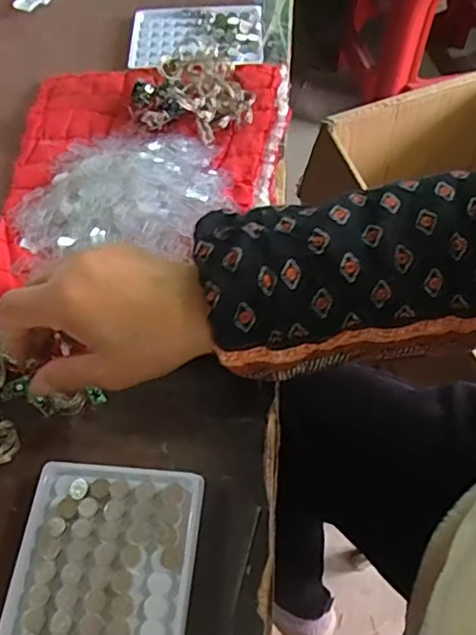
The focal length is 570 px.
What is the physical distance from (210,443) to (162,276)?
0.118 meters

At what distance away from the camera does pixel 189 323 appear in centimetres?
30.2

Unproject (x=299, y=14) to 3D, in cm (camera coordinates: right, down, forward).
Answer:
(17.6, -86.5, 159.8)

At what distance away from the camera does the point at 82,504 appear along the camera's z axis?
33.0 cm

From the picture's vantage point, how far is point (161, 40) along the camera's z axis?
22.39 inches

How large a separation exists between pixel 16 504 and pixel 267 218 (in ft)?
0.751

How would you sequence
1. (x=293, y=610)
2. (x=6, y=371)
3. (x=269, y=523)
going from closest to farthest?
(x=269, y=523)
(x=6, y=371)
(x=293, y=610)

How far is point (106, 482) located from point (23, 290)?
4.73 inches

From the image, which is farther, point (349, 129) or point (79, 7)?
point (349, 129)

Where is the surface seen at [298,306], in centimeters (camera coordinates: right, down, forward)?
(3.1, -0.6, 29.1)

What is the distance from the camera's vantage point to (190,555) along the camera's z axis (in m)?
0.320

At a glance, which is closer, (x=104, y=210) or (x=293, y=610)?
(x=104, y=210)

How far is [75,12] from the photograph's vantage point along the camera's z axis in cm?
61.0

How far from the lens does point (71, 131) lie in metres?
0.498

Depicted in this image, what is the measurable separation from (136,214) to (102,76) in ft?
0.622

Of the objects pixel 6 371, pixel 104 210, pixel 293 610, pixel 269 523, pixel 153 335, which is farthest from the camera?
pixel 293 610

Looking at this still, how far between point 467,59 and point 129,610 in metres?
1.760

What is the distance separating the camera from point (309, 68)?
158.7 centimetres

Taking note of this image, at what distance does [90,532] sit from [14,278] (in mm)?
199

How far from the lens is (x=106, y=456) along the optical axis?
0.361 metres

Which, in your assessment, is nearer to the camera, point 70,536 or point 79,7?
point 70,536

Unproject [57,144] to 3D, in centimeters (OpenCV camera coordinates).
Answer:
(-15.7, -15.1, 49.3)

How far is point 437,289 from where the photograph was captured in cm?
30.0
